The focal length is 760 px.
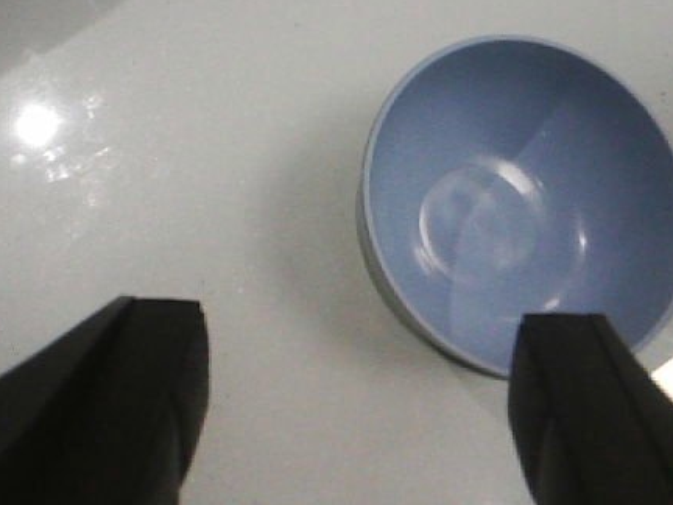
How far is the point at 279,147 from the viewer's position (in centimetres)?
36.7

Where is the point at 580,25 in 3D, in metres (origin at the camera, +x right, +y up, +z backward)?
(0.123, 0.114, -0.373)

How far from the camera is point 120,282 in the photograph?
0.357 metres

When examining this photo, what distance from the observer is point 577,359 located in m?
0.100

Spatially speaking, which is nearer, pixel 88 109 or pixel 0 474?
pixel 0 474

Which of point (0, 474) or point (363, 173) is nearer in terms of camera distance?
point (0, 474)

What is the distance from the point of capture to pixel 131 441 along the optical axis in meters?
0.088

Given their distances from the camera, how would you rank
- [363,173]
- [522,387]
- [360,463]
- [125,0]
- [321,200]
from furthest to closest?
[125,0] > [321,200] > [360,463] > [363,173] > [522,387]

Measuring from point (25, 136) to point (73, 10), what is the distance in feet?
0.227

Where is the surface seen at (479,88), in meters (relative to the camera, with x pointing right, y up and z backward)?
(0.060, 0.069, -0.316)

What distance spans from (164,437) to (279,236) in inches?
10.55

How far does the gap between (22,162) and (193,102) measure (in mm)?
85

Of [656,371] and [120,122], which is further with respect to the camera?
[120,122]

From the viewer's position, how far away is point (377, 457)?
0.339m

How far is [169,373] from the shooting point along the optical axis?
0.325ft

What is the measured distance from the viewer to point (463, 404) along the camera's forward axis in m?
0.342

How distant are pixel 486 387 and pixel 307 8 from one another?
8.02 inches

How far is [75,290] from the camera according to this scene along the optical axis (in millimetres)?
357

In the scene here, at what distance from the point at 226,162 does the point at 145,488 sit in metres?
0.292

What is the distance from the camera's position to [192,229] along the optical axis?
36.0cm

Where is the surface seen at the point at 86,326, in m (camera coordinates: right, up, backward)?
(-0.033, -0.009, -0.103)

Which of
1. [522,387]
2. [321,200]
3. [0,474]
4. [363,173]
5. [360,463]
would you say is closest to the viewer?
[0,474]

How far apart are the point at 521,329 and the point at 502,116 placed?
23.7cm
